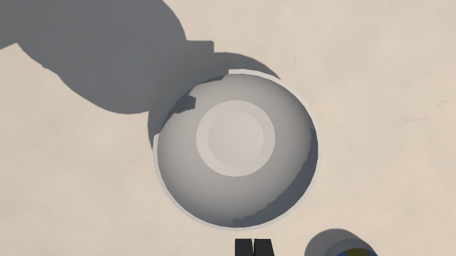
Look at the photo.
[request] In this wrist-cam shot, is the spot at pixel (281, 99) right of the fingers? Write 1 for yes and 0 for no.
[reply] 1
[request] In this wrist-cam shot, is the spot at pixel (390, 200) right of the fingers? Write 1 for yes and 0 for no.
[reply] 1
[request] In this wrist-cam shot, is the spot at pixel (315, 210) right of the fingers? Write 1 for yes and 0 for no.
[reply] 1
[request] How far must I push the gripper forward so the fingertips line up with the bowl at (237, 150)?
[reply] 16.1 cm.
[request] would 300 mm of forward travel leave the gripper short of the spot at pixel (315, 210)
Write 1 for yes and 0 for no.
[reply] 0
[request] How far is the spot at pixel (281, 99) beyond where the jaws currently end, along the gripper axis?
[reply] 14.4 cm.
